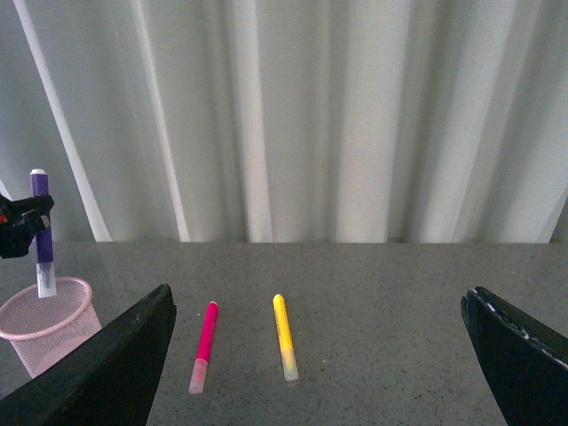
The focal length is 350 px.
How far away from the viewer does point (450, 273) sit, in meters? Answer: 0.56 m
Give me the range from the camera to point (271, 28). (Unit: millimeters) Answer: 464 mm
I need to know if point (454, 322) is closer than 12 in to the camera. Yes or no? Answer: no
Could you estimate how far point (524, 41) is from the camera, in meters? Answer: 0.49 m
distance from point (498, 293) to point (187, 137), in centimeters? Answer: 53 cm
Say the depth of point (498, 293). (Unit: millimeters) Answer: 516 mm
